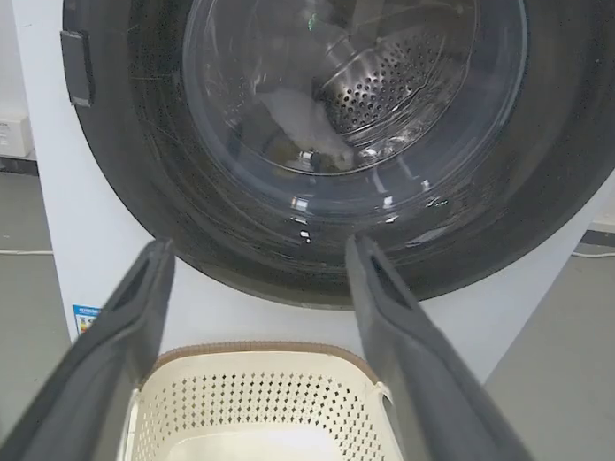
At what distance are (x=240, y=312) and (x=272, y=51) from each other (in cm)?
32.5

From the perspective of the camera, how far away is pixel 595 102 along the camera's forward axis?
376 millimetres

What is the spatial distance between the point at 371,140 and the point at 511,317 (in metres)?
0.30

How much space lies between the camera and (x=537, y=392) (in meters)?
0.77

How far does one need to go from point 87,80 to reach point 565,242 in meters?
0.53

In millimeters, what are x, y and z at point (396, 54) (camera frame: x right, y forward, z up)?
(85, 422, 169)

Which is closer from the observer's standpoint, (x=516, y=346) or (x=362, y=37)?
(x=362, y=37)

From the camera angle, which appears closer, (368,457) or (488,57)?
(488,57)

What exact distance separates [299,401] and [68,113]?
0.46 metres

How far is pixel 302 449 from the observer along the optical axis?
1.965ft

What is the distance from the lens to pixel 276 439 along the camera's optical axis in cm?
60.1

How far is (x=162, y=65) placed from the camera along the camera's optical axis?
15.07 inches

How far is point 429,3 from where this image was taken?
0.39 metres

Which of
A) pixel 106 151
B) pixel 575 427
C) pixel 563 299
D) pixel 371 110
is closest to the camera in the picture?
pixel 106 151

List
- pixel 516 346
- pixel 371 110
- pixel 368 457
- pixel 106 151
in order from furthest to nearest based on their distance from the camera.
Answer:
pixel 516 346 > pixel 368 457 > pixel 371 110 > pixel 106 151

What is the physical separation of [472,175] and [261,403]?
40.0 centimetres

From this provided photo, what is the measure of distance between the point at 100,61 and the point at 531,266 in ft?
1.68

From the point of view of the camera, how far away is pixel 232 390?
573mm

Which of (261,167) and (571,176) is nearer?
(571,176)

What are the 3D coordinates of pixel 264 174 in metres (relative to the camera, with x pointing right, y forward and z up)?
(-0.049, 0.482, 0.062)

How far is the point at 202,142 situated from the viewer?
0.44m

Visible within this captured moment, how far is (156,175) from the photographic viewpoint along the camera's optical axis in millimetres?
416

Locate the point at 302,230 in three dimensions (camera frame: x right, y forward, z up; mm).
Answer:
(-7, 470, -1)
